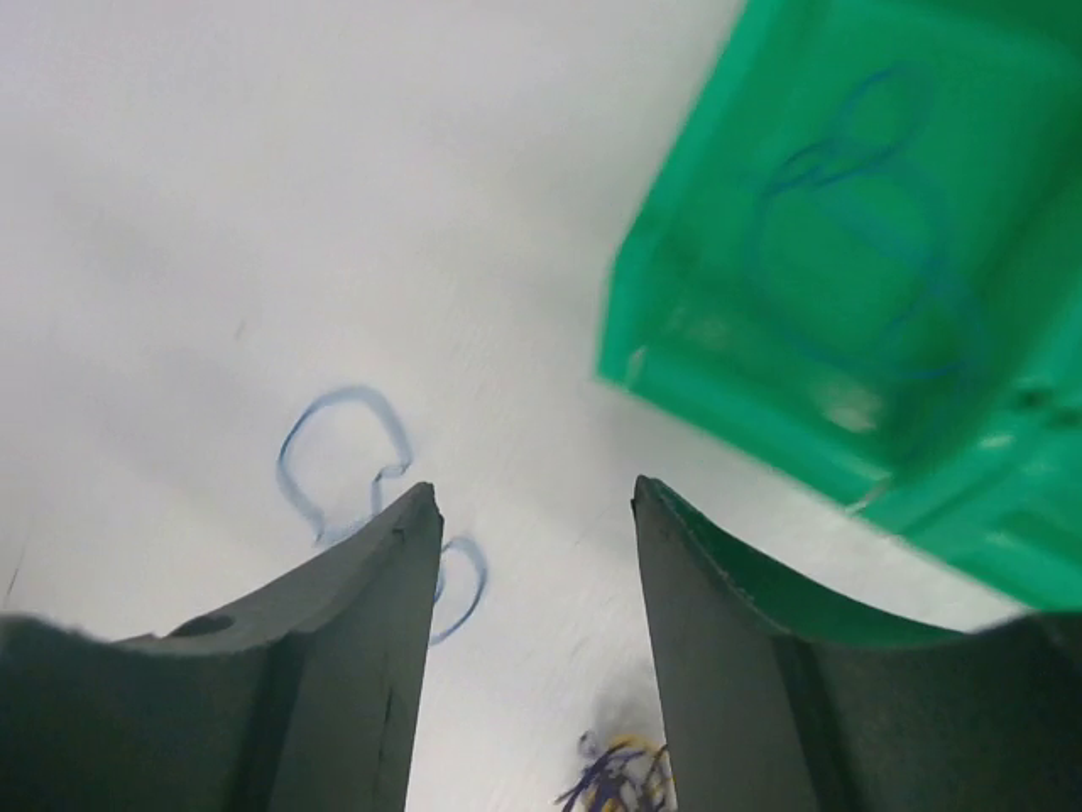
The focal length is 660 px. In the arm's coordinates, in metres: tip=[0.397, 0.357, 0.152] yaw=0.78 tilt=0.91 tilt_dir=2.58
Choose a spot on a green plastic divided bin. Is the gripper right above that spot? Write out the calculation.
Green plastic divided bin: pixel (847, 291)
Spot straight below the gripper: (633, 455)
Gap right in the picture ≈ 0.083 m
Gap up in the picture ≈ 0.063 m
Picture right, in the arm's axes = (cos(yaw), sin(yaw)) = (cos(0.78), sin(0.78)) = (0.711, 0.703)
Picture up, in the arm's axes = (-sin(yaw), cos(yaw)) = (-0.703, 0.711)
Move = gap right * picture right + gap up * picture up = 0.083 * (0.711, 0.703) + 0.063 * (-0.703, 0.711) = (0.015, 0.103) m
Target = tip + move = (0.397, 0.357) + (0.015, 0.103) = (0.412, 0.460) m
Distance to move = sqrt(0.015^2 + 0.103^2) = 0.104 m
Lined up (within 0.02 m)? 0.104 >= 0.02, so no
